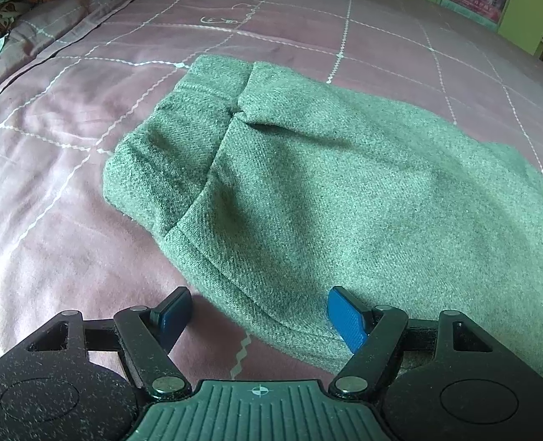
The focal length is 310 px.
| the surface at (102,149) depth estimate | 197 mm. |
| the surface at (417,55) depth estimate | 403 mm. |
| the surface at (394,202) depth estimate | 156 mm. |
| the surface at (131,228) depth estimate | 164 mm. |
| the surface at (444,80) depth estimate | 371 mm. |
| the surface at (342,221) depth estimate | 154 mm. |
